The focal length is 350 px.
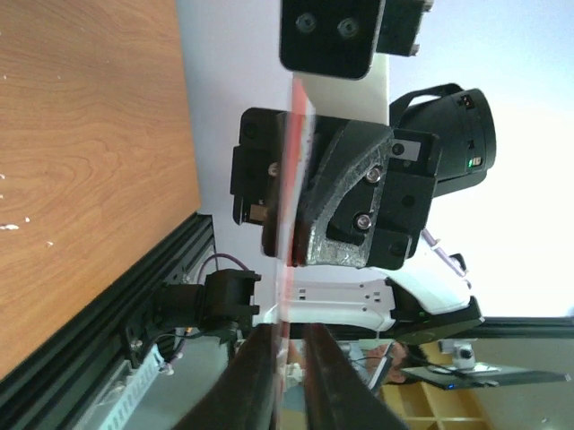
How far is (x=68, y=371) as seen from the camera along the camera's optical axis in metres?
0.33

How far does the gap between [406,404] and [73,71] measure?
4723 mm

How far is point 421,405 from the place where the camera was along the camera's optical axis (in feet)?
13.35

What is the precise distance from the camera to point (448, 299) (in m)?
0.42

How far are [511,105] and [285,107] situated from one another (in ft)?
1.50

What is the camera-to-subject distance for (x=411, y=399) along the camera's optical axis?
411.6 centimetres

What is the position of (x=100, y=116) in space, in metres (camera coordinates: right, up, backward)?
(-0.211, 0.114, -0.401)

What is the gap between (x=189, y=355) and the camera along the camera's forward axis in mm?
642

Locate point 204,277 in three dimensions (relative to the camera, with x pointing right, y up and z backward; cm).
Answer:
(-17.0, -13.0, -74.7)

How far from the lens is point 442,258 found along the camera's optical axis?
15.82 inches

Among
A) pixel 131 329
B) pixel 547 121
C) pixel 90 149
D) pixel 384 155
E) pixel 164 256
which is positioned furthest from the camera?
pixel 547 121

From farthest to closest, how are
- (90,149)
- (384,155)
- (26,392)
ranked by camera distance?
(90,149) > (26,392) > (384,155)

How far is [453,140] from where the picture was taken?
0.22 metres

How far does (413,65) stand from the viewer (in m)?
0.69

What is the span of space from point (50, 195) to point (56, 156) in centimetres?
3.9

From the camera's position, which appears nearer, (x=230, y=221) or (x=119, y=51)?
(x=119, y=51)

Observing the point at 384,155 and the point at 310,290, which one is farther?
the point at 310,290

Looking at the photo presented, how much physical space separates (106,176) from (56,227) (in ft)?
0.33

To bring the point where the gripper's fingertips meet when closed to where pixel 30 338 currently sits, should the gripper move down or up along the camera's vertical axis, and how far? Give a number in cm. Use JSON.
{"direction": "down", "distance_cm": 6.8}

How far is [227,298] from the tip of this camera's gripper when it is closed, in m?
0.40

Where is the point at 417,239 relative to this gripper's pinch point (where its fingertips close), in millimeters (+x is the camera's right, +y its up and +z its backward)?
(60, 24, -65)

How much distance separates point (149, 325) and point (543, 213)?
815 millimetres

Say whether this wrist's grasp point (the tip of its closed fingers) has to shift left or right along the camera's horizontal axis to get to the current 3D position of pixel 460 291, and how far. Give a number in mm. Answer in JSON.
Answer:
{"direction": "right", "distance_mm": 213}

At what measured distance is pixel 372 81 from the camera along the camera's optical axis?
151 millimetres

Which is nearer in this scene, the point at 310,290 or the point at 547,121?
the point at 310,290

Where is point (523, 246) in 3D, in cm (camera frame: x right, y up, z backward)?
(53.8, -6.9, -78.1)

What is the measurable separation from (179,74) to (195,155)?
0.514 feet
